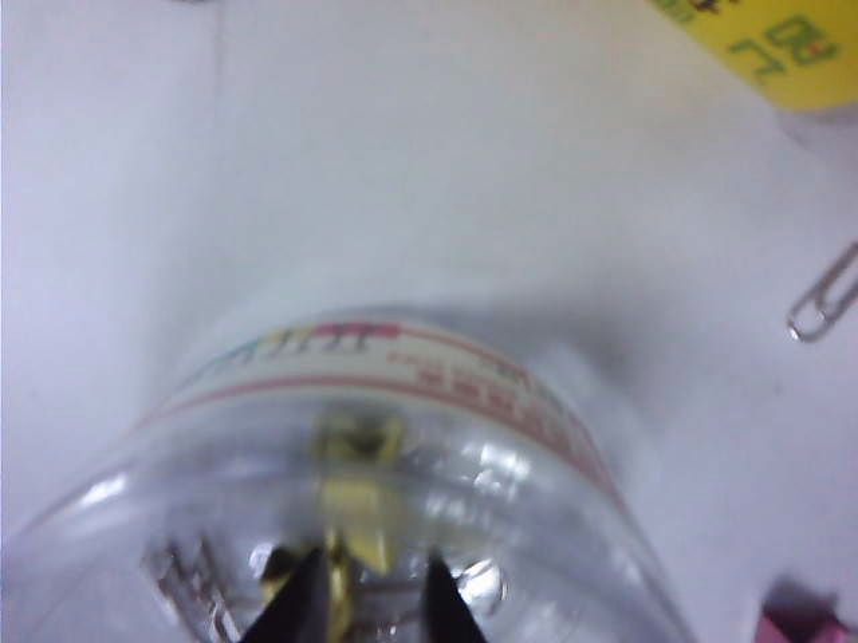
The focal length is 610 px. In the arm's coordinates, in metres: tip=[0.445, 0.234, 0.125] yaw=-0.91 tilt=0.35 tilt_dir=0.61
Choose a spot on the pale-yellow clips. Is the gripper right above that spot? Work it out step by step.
Pale-yellow clips: at (351, 516)
Going straight down, the gripper lands at: (390, 487)
Offset right in the picture ≈ -0.008 m
Offset up in the picture ≈ -0.007 m
Picture right, in the arm's axes = (cos(yaw), sin(yaw)) = (cos(-0.91), sin(-0.91)) = (0.614, -0.790)
Picture up, in the arm's axes = (-sin(yaw), cos(yaw)) = (0.790, 0.614)
Move = offset right × picture right + offset up × picture up = -0.008 × (0.614, -0.790) + (-0.007) × (0.790, 0.614) = (-0.010, 0.002) m
Goal = tip + move = (0.445, 0.234) + (-0.010, 0.002) = (0.435, 0.236) m
Length of the move = √((-0.010)² + 0.002²) = 0.010 m
Lined up (within 0.02 m)? 0.010 < 0.02, so yes
